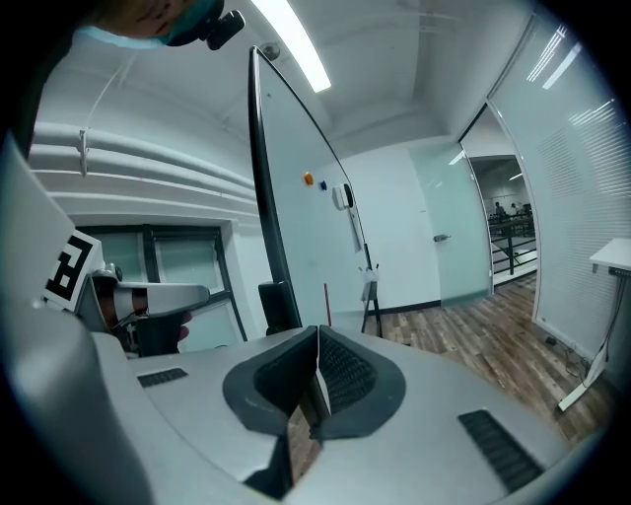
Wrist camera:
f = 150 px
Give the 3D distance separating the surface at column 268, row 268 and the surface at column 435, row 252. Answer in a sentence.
The surface at column 268, row 268 and the surface at column 435, row 252 are 2.56 meters apart.
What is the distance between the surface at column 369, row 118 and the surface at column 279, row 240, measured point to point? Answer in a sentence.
The Euclidean distance from the surface at column 369, row 118 to the surface at column 279, row 240 measures 3.19 meters.
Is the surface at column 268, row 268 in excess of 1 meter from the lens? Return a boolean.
true
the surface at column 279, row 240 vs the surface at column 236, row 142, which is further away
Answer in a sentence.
When the surface at column 279, row 240 and the surface at column 236, row 142 are compared by camera distance, the farther is the surface at column 236, row 142.
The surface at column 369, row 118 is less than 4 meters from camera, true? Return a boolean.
true
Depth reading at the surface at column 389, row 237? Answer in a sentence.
The range from the camera to the surface at column 389, row 237 is 2.06 meters.
